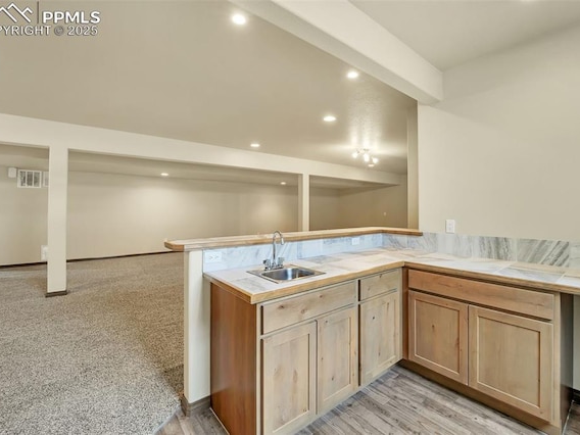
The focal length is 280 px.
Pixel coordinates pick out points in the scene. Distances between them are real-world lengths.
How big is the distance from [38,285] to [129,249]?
3.01m

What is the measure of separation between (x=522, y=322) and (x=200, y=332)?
2.00 meters

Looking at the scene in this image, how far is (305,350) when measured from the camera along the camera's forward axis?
157 centimetres

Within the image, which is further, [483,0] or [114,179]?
[114,179]

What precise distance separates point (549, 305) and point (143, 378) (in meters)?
2.80

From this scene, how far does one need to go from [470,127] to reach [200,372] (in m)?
2.89

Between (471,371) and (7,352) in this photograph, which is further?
(7,352)

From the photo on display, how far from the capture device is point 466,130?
2.40 meters

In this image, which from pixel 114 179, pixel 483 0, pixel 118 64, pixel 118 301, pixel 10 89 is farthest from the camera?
pixel 114 179

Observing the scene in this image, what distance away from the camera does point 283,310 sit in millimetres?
1479

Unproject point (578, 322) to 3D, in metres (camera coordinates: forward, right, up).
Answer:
(1.83, 1.99, -0.72)

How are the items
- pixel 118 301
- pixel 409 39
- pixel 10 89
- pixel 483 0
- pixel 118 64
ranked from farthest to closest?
pixel 118 301, pixel 10 89, pixel 118 64, pixel 409 39, pixel 483 0

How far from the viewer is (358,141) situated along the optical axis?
503 centimetres

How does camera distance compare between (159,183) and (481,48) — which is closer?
(481,48)

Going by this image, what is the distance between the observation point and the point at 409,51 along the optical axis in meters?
2.20

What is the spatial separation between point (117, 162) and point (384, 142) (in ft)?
17.5

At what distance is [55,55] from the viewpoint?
2.34 meters

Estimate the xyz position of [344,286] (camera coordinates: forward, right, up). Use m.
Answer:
(1.79, 0.36, -0.45)

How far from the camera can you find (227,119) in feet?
12.8

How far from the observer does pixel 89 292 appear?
443cm

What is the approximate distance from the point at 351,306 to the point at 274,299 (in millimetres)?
647

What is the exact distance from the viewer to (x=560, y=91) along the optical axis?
1.90 meters

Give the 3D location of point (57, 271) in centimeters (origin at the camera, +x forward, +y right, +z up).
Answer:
(418, -342, -79)
